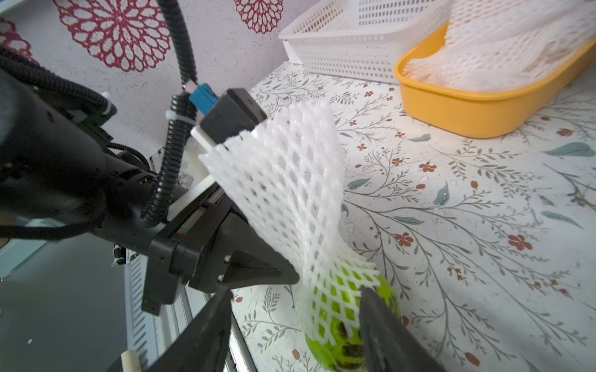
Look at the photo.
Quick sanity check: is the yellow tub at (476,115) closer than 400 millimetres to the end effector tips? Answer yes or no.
yes

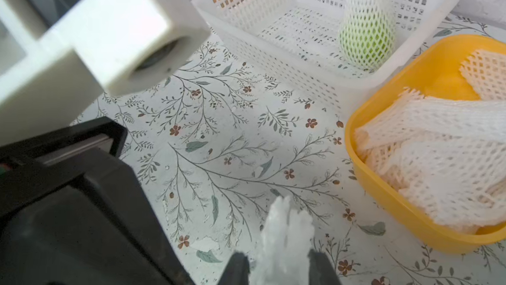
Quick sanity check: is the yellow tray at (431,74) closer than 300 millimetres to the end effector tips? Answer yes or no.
no

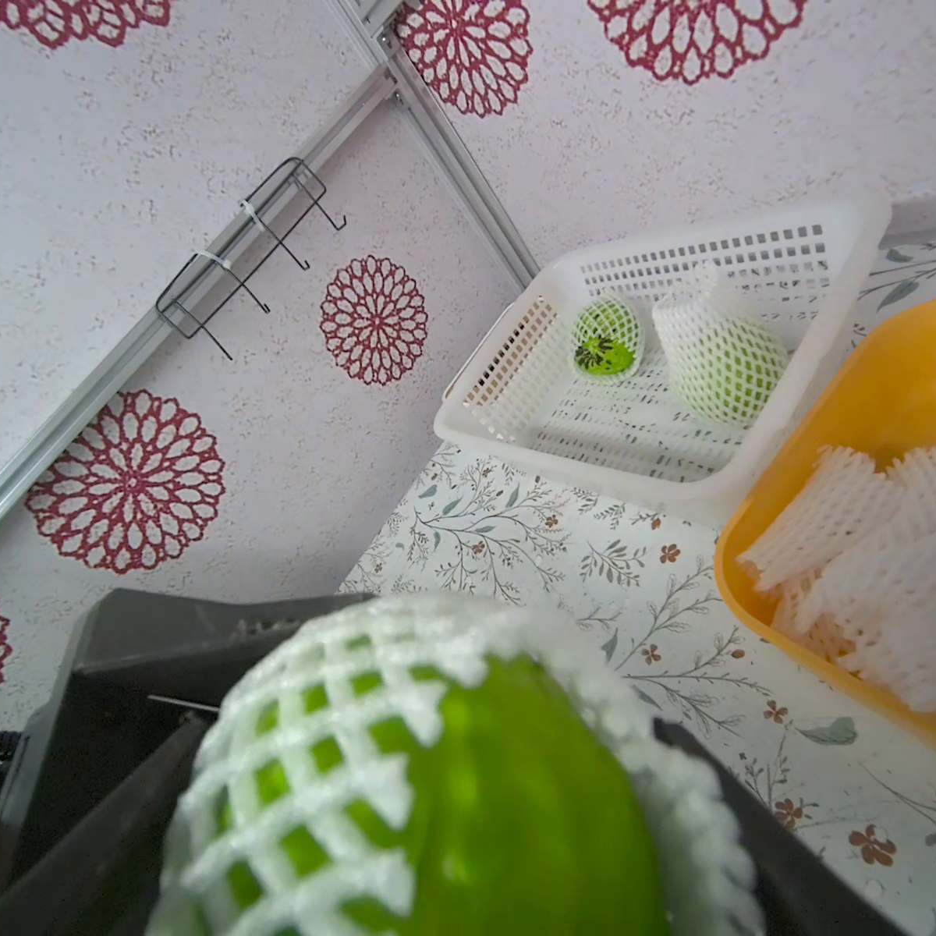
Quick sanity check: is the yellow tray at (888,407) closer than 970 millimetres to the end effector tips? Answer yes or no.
yes

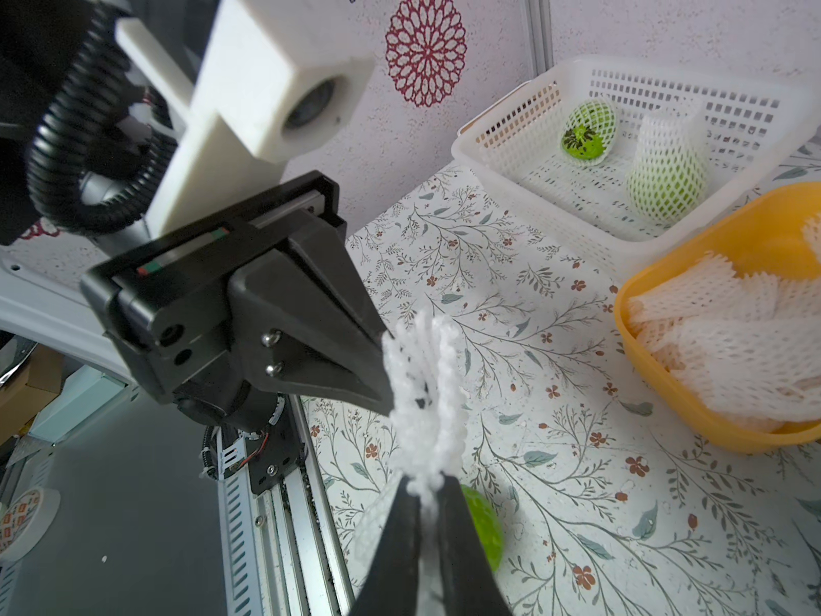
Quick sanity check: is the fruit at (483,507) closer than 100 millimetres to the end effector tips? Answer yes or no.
no

